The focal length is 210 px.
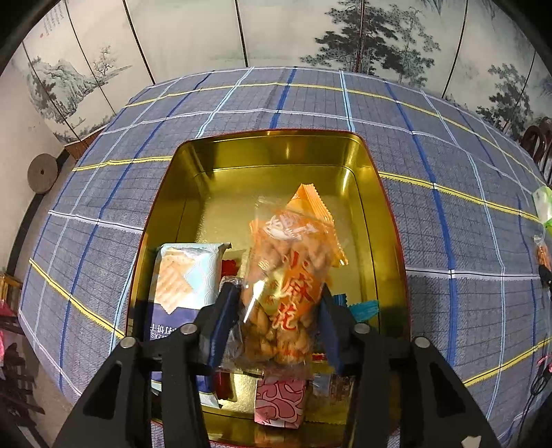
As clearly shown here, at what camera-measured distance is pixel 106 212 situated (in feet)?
0.713

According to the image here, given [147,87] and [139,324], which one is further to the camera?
[147,87]

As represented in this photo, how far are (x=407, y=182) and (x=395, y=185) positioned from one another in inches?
0.79

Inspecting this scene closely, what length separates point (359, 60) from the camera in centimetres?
61.6

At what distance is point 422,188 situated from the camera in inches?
7.81

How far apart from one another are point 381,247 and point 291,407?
0.424 feet

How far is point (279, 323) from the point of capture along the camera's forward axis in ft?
0.323

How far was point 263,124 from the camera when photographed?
263mm

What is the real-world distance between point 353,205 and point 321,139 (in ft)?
0.231

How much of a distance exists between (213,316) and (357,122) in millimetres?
301

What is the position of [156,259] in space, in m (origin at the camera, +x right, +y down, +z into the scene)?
(-0.092, 0.020, 0.145)

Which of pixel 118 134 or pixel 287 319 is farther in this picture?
pixel 118 134

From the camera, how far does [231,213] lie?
0.654 ft

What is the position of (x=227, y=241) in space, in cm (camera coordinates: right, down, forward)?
(-4.2, 0.7, 18.6)

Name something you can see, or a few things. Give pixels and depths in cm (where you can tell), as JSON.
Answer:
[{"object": "pink candy", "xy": [279, 401], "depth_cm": 10.1}, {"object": "gold tin", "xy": [193, 165], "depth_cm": 20.4}, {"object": "orange wrapper", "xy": [310, 203]}, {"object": "light-blue cracker pack", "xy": [182, 279], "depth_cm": 13.8}]

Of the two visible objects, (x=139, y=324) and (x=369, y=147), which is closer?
(x=139, y=324)

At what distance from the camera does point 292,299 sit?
0.100m

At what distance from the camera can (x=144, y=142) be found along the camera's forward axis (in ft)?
0.919
